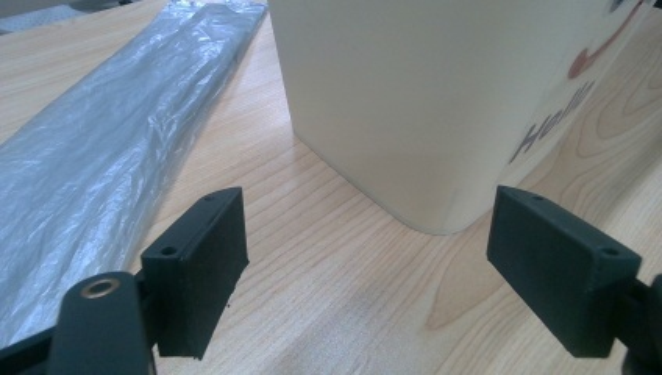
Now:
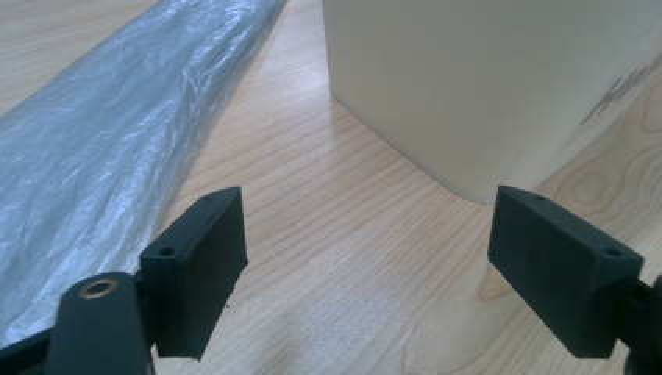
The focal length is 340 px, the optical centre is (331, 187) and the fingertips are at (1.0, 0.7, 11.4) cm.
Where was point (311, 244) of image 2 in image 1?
[272, 283]
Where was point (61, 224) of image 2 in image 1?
[26, 280]
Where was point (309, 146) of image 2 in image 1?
[272, 185]
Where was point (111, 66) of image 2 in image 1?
[79, 114]
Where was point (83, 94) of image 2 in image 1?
[51, 144]
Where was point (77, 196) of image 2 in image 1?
[42, 250]
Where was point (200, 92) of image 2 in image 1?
[166, 138]
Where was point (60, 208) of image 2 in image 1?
[25, 263]
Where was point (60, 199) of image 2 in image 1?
[25, 254]
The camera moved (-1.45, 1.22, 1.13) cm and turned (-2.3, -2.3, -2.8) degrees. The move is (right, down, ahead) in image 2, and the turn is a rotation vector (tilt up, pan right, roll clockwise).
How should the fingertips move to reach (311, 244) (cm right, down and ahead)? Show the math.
Match in image 1: (272, 283)
Lens distortion: small
With the camera's turn undone = (272, 283) rotated by (2.3, 2.3, 2.8) degrees = (282, 265)
Parallax in x = 282 - 311 = -29 px
Pixels from centre = 282 - 331 = -49 px
Depth = (focal length · move right - pixels from centre · move ahead) / parallax = (340 · (-1.45) - (-49) · 1.13) / (-29) = (-493 - (-55.37)) / (-29) = -437.63 / (-29) = 15.1 cm
Right of the camera = (x - centre x) · depth / focal length = (311 - 331) · 15.1 / 340 = -0.9 cm
Down from the camera = (y - centre y) · depth / focal length = (244 - 187) · 15.1 / 340 = 2.5 cm
Offset = (right, down, depth) - fingertips = (-0.9, 2.5, 15.1) - (1.0, 0.7, 11.4) = (-1.9, 1.8, 3.7) cm
If I closed now, would that point be between the fingertips? no
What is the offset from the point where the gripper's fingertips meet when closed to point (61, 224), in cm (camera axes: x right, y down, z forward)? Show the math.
Match in image 1: (26, 280)
Lens distortion: small
With the camera's turn undone = (26, 280) rotated by (2.3, 2.3, 2.8) degrees = (49, 249)
Parallax in y = 249 - 224 = 25 px
Pixels from centre = 249 - 187 = 62 px
Depth = (focal length · move down - pixels from centre · move ahead) / parallax = (340 · 1.22 - 62 · 1.13) / 25 = (414.8 - 70.06) / 25 = 344.74 / 25 = 13.8 cm
Right of the camera = (x - centre x) · depth / focal length = (61 - 331) · 13.8 / 340 = -11.0 cm
Down from the camera = (y - centre y) · depth / focal length = (224 - 187) · 13.8 / 340 = 1.5 cm
Offset = (right, down, depth) - fingertips = (-11.0, 1.5, 13.8) - (1.0, 0.7, 11.4) = (-12.0, 0.8, 2.4) cm
If I closed now, would that point be between the fingertips? no
